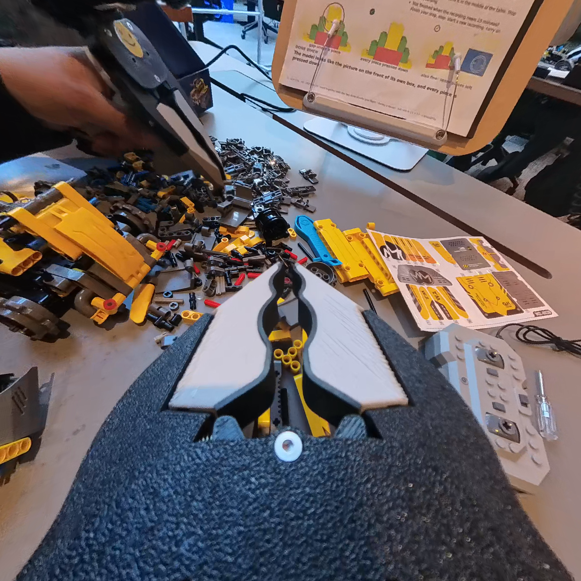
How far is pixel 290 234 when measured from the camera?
0.283m

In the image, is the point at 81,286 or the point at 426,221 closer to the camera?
the point at 81,286

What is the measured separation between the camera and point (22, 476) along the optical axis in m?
0.138

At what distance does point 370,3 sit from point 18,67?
398 mm

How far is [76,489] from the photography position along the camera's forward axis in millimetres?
48

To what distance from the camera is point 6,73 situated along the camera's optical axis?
20.0cm

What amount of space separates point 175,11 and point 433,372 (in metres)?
1.083

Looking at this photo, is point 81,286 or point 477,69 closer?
point 81,286

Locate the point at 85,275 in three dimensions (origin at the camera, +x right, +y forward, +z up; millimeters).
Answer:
(-148, 176, 11)

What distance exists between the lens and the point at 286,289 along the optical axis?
23.5 centimetres

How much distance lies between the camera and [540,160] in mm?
2130

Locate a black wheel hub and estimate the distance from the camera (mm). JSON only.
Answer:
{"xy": [272, 224], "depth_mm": 264}

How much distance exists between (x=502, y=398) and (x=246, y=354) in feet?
0.602

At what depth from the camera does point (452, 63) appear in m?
0.322

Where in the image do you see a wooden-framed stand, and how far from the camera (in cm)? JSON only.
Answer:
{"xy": [408, 63], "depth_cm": 33.0}

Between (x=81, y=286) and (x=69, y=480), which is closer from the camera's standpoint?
(x=69, y=480)

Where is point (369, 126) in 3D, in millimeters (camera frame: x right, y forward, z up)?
(118, 362, 245)

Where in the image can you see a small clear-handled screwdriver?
[545, 408]

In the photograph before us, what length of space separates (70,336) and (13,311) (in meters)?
0.038

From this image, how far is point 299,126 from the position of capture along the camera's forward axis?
47.6 cm

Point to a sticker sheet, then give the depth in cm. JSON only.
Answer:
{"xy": [456, 276], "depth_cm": 28.1}
